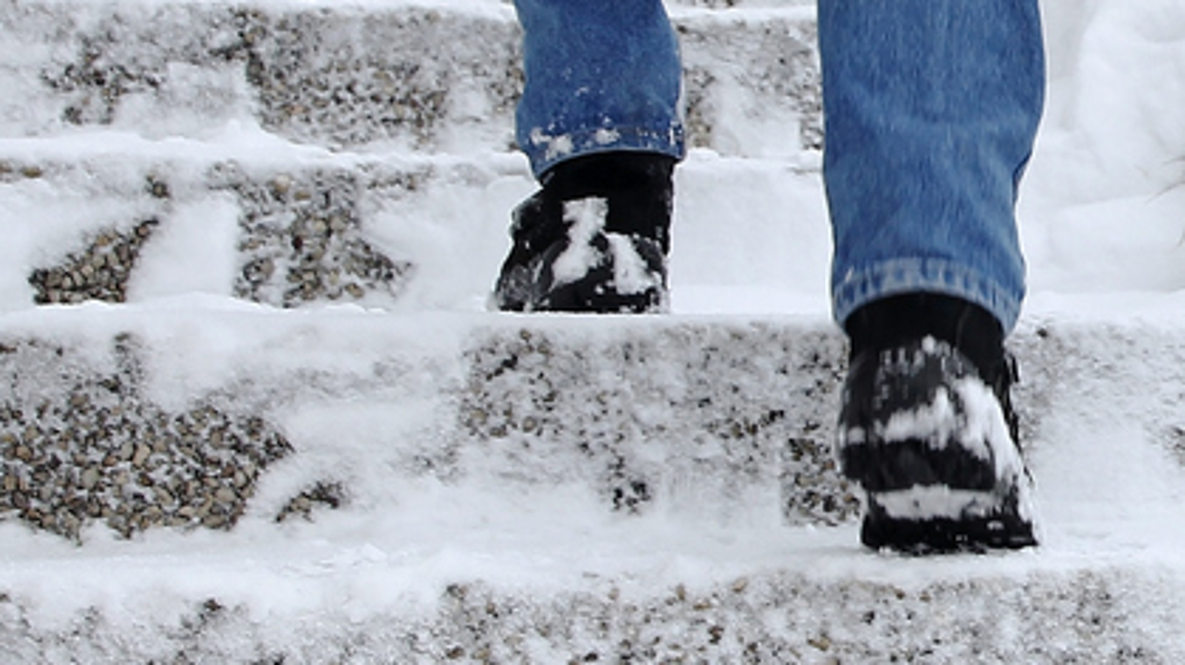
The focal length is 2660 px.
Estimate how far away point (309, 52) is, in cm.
257.2
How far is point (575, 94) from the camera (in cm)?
205.6
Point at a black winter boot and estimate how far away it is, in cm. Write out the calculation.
Pixel: (934, 428)
Opposite edges: (900, 298), (962, 553)
Apparent span = sqrt((962 - 900)^2 + (553 - 298)^2) = 262 px
Actual span: about 17.6 cm
Distance from the camera = focal length * actual span / apparent span = 2660 * 17.6 / 262 = 178.7 cm
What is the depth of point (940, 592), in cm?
184.9
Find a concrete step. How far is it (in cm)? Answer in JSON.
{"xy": [482, 414], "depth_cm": 202.5}
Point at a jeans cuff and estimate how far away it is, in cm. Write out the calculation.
Pixel: (929, 287)
Opposite edges: (835, 284), (1022, 295)
Apparent span = sqrt((1022 - 835)^2 + (295 - 284)^2) = 187 px
Actual span: about 12.5 cm
Distance from the camera = focal length * actual span / apparent span = 2660 * 12.5 / 187 = 177.8 cm
